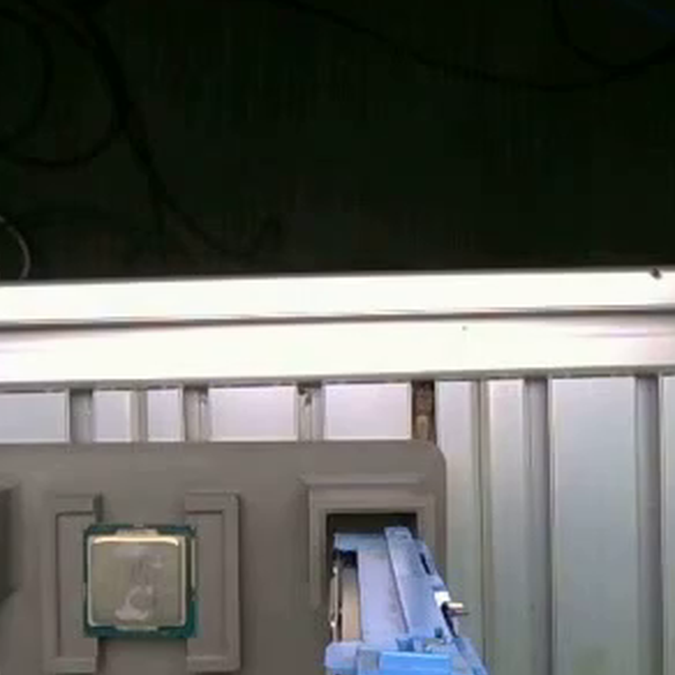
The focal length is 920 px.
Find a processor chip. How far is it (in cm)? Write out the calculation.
Pixel: (137, 569)
Endpoints: (139, 528), (139, 634)
Size in pixels = 634 - 528 = 106 px
Physical size ~ 3.5 cm
Depth = focal length * physical size / size in pixels = 920 * 3.5 / 106 = 30.4 cm
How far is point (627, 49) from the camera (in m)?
1.16
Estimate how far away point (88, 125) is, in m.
1.15
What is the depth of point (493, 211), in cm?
116.2
